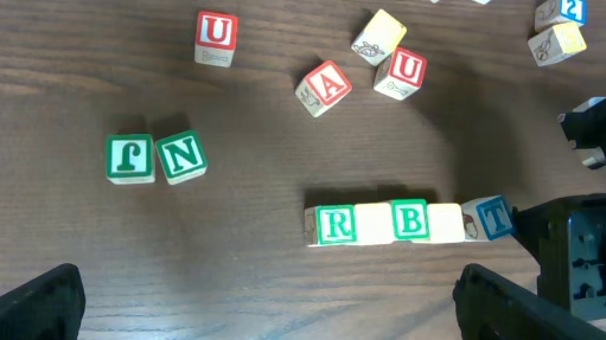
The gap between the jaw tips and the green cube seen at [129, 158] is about nineteen centimetres.
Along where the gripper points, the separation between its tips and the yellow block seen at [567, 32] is thirty centimetres.
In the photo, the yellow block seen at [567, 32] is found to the right of the gripper.
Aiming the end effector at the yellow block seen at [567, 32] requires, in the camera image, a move up.
